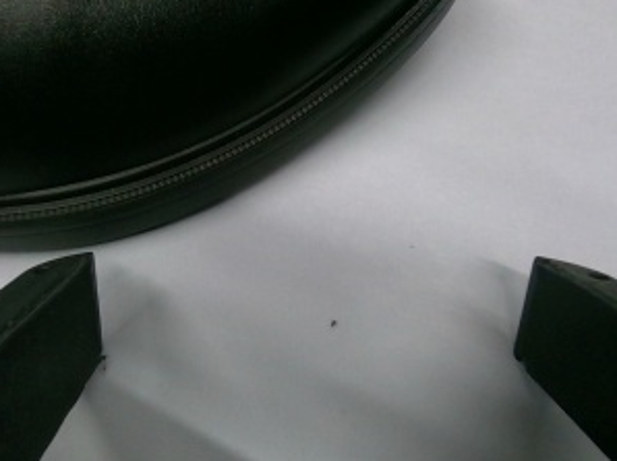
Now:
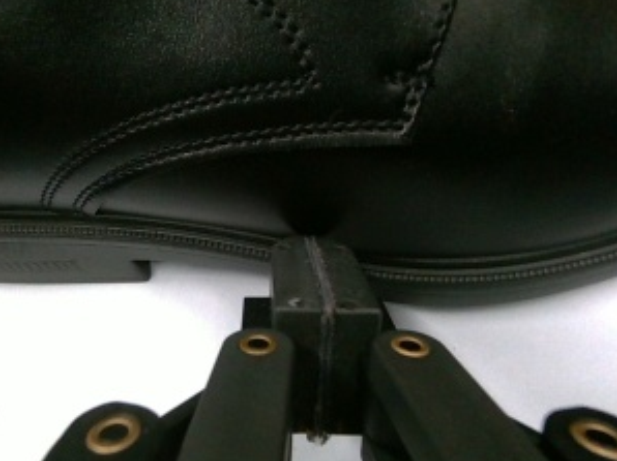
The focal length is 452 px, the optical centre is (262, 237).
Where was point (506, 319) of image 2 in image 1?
[168, 243]
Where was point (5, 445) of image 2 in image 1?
out of view
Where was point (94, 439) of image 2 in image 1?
on the gripper
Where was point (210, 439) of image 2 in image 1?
on the gripper
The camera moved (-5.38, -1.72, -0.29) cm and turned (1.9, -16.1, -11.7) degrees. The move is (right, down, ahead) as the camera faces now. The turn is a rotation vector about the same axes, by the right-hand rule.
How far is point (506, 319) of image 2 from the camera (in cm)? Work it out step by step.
Match in image 1: (168, 243)
Lens distortion: small
Without the rotation = (168, 243) rotated by (-1.9, 16.1, 11.7) degrees = (295, 252)
Shift in x = 295 - 506 = -211 px
Pixels from centre = 295 - 262 = 33 px
Depth = (focal length * move right - pixels from centre * move ahead) / shift = (452 * (-5.38) - 33 * (-0.29)) / (-211) = (-2431.76 - (-9.57)) / (-211) = -2422.19 / (-211) = 11.5 cm
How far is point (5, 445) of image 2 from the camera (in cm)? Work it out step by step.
Match in image 1: out of view, so can't triangulate
Depth by eye: about 12.1 cm
